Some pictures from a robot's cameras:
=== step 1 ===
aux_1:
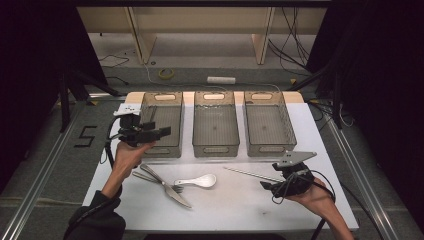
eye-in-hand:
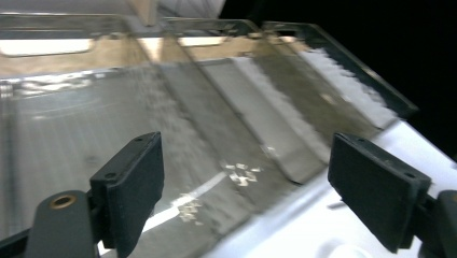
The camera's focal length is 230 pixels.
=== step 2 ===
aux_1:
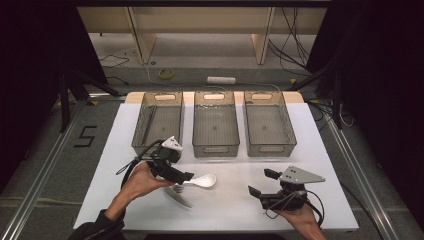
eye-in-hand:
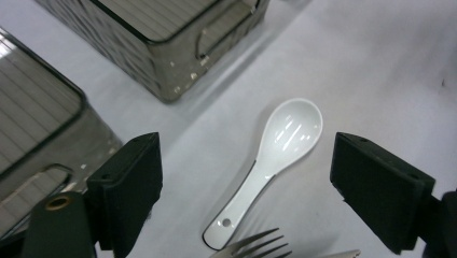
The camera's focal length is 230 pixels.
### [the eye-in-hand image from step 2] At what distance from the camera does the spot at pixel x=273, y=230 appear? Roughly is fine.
roughly 174 millimeters

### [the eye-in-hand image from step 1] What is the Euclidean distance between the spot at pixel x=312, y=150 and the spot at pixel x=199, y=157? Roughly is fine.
roughly 203 millimeters

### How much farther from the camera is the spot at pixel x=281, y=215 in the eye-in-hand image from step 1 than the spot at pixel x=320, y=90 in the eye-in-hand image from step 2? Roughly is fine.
34 millimeters

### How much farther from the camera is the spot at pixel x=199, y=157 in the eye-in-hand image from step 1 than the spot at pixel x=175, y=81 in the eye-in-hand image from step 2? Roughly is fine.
34 millimeters

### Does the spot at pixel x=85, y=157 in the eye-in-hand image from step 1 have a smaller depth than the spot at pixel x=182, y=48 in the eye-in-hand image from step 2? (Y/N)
N

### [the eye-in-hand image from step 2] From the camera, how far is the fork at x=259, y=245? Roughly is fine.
roughly 169 millimeters

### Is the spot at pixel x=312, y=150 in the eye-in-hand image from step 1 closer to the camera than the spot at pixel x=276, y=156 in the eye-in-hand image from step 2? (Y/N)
N

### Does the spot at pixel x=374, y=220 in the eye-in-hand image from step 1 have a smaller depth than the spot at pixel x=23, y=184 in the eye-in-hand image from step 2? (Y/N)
Y

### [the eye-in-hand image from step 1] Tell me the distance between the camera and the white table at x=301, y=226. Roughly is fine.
roughly 262 millimeters

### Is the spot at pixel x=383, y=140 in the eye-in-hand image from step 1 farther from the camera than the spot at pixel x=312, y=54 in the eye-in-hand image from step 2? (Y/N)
Y

